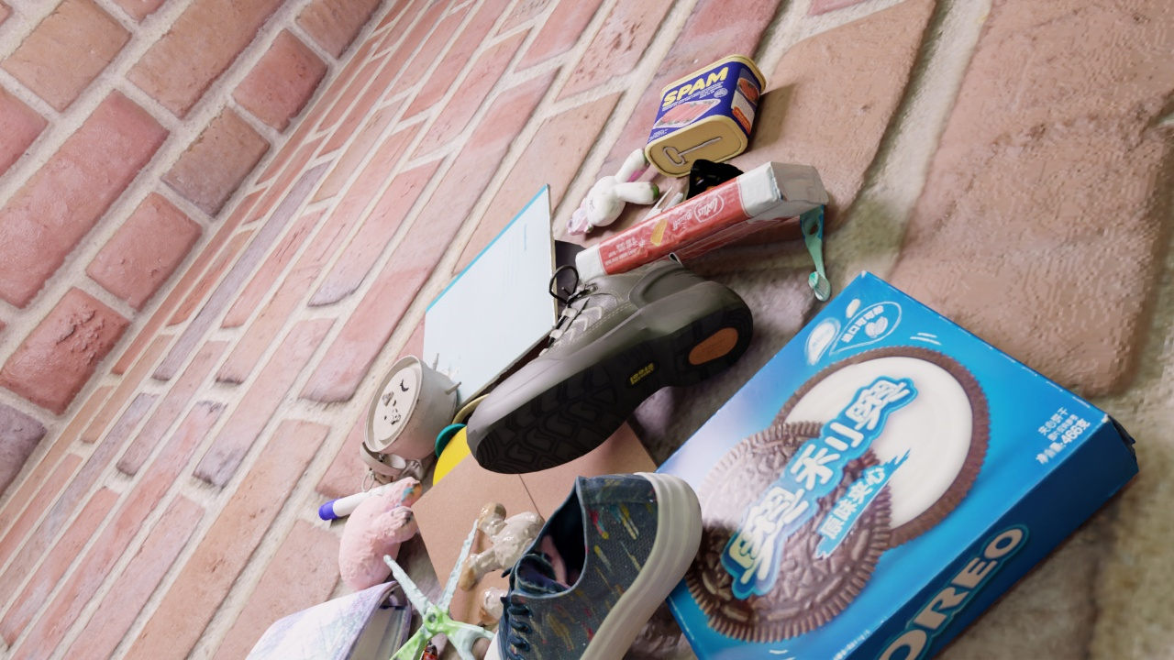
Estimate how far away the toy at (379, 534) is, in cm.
79.3
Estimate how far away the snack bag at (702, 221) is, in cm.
72.6
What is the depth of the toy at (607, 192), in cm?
92.2
